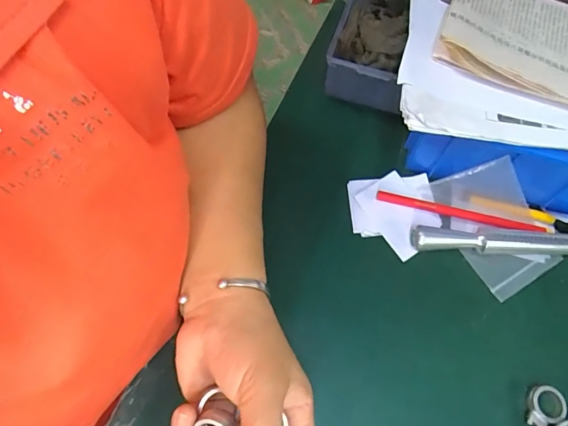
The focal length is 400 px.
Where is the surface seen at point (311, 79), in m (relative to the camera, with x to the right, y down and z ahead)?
(0.031, -0.149, 0.445)

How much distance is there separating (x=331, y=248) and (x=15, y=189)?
25.1 cm

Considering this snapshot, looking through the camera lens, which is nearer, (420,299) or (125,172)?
(125,172)

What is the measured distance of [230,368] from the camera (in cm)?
21.7

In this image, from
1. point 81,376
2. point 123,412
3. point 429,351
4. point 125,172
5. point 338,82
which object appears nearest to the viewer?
point 125,172

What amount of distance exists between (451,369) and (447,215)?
5.31 inches

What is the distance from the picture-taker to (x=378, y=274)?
34.8cm

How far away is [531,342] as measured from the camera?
320 millimetres

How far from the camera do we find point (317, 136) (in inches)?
16.79

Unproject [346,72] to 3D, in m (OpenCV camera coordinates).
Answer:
(0.062, -0.137, 0.387)

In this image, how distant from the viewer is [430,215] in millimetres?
365

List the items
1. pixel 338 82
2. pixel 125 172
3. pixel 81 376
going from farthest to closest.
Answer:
pixel 338 82 > pixel 81 376 > pixel 125 172

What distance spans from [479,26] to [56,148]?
0.331m

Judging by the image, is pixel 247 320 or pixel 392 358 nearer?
pixel 247 320

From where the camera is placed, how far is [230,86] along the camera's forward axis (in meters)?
0.271

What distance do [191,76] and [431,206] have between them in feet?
0.794

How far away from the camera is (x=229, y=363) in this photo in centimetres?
21.8

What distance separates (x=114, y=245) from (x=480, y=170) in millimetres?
297

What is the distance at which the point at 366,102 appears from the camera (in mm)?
422

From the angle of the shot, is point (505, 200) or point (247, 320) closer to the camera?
point (247, 320)

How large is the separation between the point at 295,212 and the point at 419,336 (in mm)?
154

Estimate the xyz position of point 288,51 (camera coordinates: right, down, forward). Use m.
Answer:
(0.024, -0.678, 1.680)

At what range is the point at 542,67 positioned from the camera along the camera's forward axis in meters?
0.315
